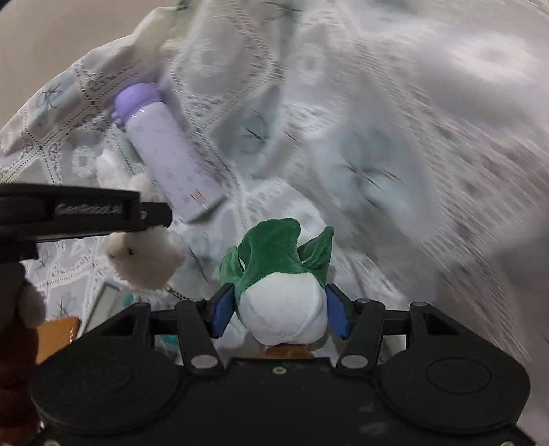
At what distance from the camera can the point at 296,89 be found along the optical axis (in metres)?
0.226

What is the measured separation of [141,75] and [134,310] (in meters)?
0.310

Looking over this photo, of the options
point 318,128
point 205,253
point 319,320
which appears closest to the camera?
point 319,320

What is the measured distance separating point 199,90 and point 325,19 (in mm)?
160

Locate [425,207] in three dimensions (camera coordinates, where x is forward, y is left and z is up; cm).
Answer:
(11.4, -7.1, 0.9)

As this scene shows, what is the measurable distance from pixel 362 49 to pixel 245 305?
6.61 inches

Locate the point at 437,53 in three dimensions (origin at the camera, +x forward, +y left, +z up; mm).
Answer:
(83, -73, 80)

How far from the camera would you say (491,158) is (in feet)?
0.230

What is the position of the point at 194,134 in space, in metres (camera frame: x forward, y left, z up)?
(0.286, 0.106, 0.110)

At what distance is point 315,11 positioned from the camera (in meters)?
0.201

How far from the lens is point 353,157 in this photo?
173 mm

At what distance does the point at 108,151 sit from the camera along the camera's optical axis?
28.5 cm

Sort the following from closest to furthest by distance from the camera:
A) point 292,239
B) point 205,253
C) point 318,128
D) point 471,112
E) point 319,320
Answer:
point 471,112 → point 319,320 → point 292,239 → point 318,128 → point 205,253

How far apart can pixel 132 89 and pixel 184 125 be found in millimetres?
83

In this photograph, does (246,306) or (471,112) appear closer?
(471,112)

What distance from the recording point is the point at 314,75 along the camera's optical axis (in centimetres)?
20.7

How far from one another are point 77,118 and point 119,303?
0.252 metres

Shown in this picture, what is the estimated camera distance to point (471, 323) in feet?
0.327

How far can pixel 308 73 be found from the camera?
0.696ft

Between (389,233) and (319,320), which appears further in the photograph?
(389,233)

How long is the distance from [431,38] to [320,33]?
0.418ft

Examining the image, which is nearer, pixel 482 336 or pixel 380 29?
pixel 482 336

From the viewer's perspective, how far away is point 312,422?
0.126 feet
